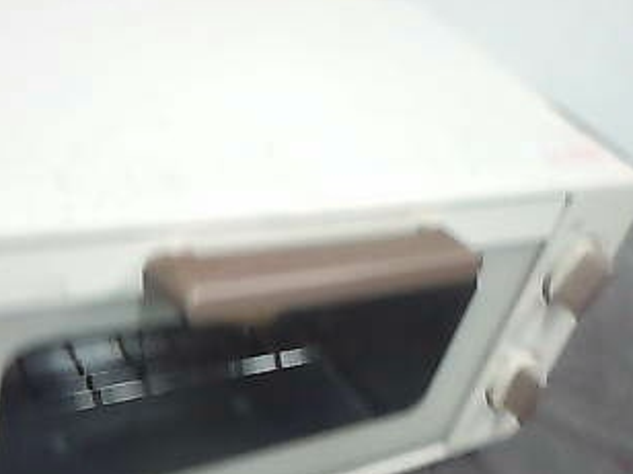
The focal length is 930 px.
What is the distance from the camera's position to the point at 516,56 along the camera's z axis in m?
1.178

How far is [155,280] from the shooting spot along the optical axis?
11.85 inches

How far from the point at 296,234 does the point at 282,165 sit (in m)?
0.032

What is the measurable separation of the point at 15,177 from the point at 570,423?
0.452 meters

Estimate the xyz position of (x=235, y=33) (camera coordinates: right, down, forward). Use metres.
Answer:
(-0.037, -0.093, 0.448)

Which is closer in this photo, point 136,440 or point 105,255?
point 105,255

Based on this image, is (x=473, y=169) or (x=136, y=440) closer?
(x=136, y=440)

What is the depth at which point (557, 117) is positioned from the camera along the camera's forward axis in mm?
487

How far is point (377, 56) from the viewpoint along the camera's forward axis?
0.483 meters

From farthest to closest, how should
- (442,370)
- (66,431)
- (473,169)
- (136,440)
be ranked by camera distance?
1. (442,370)
2. (473,169)
3. (136,440)
4. (66,431)

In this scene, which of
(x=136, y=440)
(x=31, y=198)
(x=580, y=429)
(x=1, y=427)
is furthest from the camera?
(x=580, y=429)

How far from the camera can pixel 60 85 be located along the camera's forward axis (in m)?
0.351

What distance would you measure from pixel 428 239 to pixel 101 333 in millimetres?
130

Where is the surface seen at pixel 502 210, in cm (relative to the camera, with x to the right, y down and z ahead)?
(8.0, -1.2, 40.1)

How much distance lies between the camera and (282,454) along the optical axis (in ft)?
1.406

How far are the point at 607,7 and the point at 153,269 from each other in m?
1.067

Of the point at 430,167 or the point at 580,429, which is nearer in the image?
the point at 430,167

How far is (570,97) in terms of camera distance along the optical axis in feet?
4.236

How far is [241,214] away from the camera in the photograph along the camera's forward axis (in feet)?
1.036

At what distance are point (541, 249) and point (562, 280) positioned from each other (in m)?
0.031

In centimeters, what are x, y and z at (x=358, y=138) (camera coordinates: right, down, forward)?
(1.8, -4.1, 39.2)

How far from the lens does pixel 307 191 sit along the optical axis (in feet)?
1.119

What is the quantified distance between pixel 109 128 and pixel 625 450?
1.448ft
